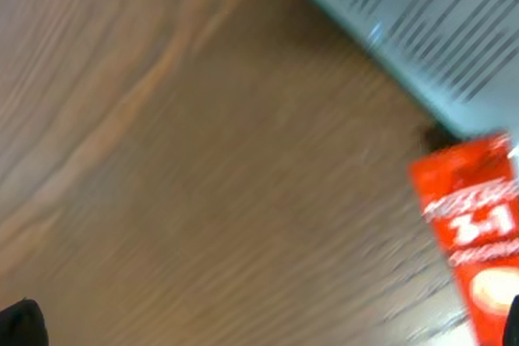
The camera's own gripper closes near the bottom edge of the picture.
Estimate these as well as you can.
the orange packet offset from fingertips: right: 0.065 metres, then up: 0.006 metres, then forward: 0.067 metres
